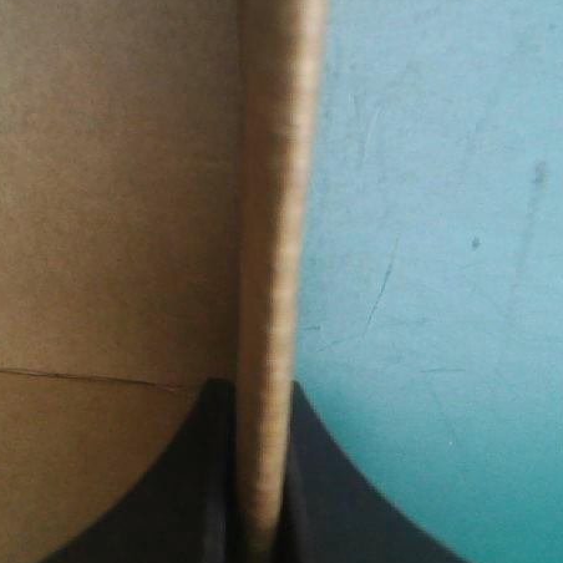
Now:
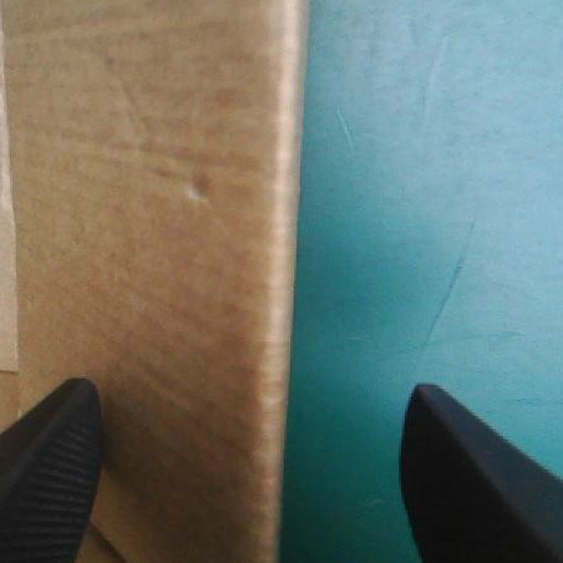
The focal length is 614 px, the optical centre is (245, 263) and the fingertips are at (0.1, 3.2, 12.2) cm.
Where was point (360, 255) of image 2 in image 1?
[319, 264]
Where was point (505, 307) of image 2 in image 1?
[420, 300]
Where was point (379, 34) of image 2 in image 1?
[331, 103]
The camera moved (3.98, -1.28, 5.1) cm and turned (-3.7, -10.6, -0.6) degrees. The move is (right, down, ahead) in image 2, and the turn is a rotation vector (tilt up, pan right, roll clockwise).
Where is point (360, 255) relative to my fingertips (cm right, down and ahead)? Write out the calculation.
In image 1: (319, 264)
Lens distortion: small
With the camera's turn undone = (319, 264) rotated by (3.7, 10.6, 0.6) degrees = (439, 225)
Disparity in x = 439 - 360 = 79 px
Pixels from centre = 439 - 245 = 194 px
Depth = (focal length * move right - pixels from centre * move ahead) / disparity = (614 * 3.98 - 194 * 5.1) / 79 = (2443.72 - 989.4) / 79 = 1454.32 / 79 = 18.4 cm
Right of the camera = (x - centre x) * depth / focal length = (360 - 245) * 18.4 / 614 = 3.4 cm
Down from the camera = (y - centre y) * depth / focal length = (255 - 263) * 18.4 / 614 = -0.2 cm
Offset = (right, down, depth) - fingertips = (3.4, -0.2, 18.4) - (0.1, 3.2, 12.2) = (3.3, -3.4, 6.2) cm
Between the fingers? no
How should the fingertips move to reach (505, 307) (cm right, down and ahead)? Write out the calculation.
In image 1: (420, 300)
Lens distortion: small
With the camera's turn undone = (420, 300) rotated by (3.7, 10.6, 0.6) degrees = (551, 264)
Disparity in x = 551 - 505 = 46 px
Pixels from centre = 551 - 245 = 306 px
Depth = (focal length * move right - pixels from centre * move ahead) / disparity = (614 * 3.98 - 306 * 5.1) / 46 = (2443.72 - 1560.6) / 46 = 883.12 / 46 = 19.2 cm
Right of the camera = (x - centre x) * depth / focal length = (505 - 245) * 19.2 / 614 = 8.1 cm
Down from the camera = (y - centre y) * depth / focal length = (307 - 263) * 19.2 / 614 = 1.4 cm
Offset = (right, down, depth) - fingertips = (8.1, 1.4, 19.2) - (0.1, 3.2, 12.2) = (8.0, -1.8, 7.0) cm
Between the fingers? no
